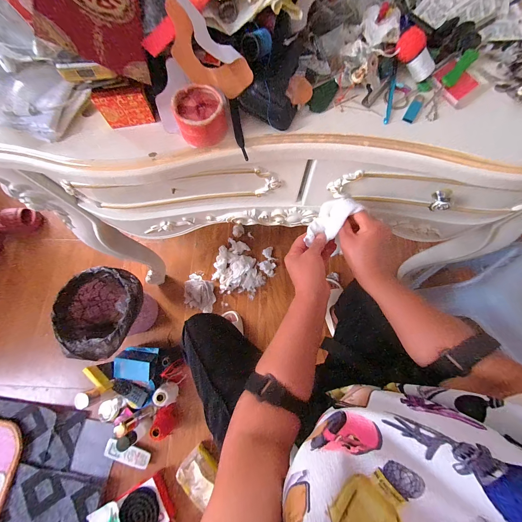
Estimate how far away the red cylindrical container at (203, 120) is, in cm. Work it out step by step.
Edge pixels: (200, 85), (200, 148)
Physical size ≈ 7.0 cm
Size in the image = 148 - 85 = 63 px
Focal length ≈ 230 px
Distance from the camera = focal length * physical size / size in the image = 230 * 7.0 / 63 = 25.6 cm
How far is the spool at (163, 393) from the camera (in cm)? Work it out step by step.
Edge pixels: (152, 394), (178, 394)
Physical size ≈ 9.3 cm
Size in the image = 178 - 152 = 26 px
Distance from the camera = focal length * physical size / size in the image = 230 * 9.3 / 26 = 82.3 cm
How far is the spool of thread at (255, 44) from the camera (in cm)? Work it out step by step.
Edge pixels: (258, 28), (258, 61)
Physical size ≈ 3.5 cm
Size in the image = 61 - 28 = 33 px
Distance from the camera = focal length * physical size / size in the image = 230 * 3.5 / 33 = 24.4 cm
